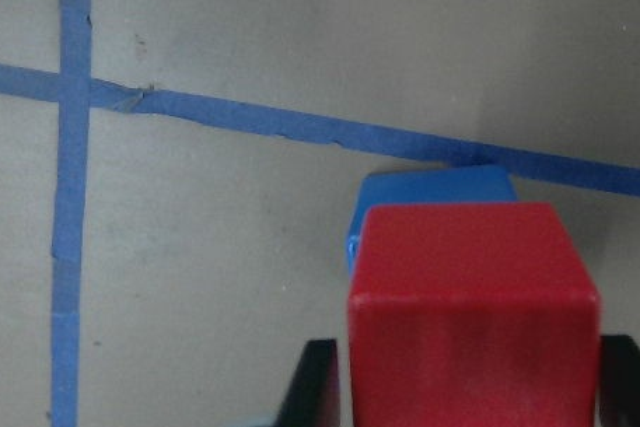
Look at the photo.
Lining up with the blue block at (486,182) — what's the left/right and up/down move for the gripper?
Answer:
The lateral and vertical move bringing the gripper in line with the blue block at (486,182) is 0.4 in to the right and 1.5 in up.
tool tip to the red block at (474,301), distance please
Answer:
Straight-line range from the fingertips to the red block at (474,301): 1.8 in.
